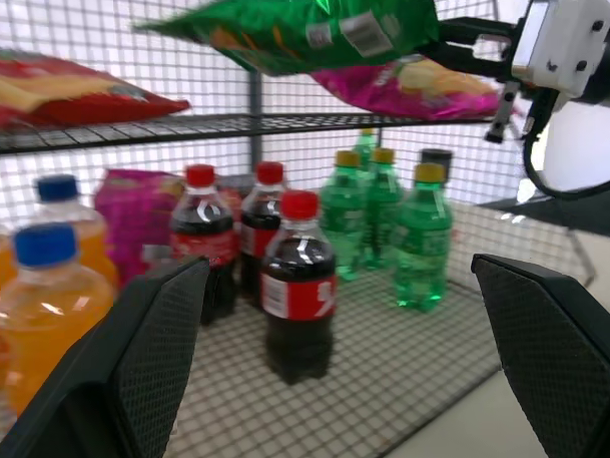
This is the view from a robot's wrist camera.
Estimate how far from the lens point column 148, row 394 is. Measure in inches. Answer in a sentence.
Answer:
From the viewpoint of this photo, point column 148, row 394 is 2.6 in away.
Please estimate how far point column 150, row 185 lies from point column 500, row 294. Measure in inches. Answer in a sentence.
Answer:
Going straight from point column 150, row 185 to point column 500, row 294 covers 18.4 in.
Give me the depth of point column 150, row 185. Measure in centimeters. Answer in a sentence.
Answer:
In camera coordinates, point column 150, row 185 has a depth of 48.7 cm.
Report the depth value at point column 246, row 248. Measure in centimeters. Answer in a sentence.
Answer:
Seen from the camera, point column 246, row 248 lies at a depth of 39.4 cm.
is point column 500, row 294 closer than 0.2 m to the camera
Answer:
yes
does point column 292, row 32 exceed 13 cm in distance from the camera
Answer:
yes
